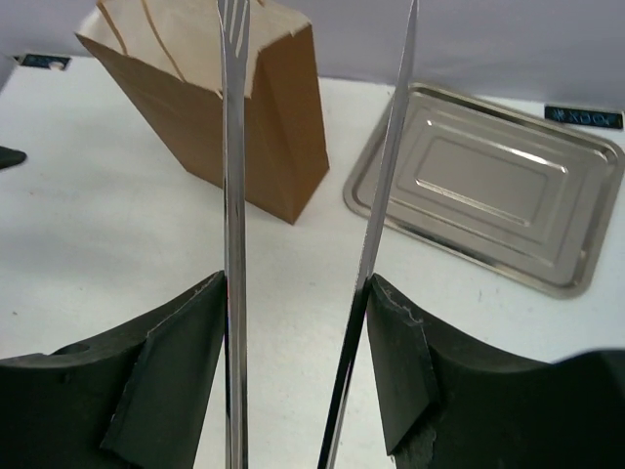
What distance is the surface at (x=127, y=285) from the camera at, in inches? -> 22.4 inches
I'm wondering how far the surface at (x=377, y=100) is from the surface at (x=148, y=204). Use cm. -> 41.2 centimeters
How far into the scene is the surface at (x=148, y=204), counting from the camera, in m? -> 0.613 meters
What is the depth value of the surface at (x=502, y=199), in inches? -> 21.6 inches
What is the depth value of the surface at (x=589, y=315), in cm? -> 48.3 centimeters
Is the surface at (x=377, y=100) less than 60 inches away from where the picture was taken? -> Yes
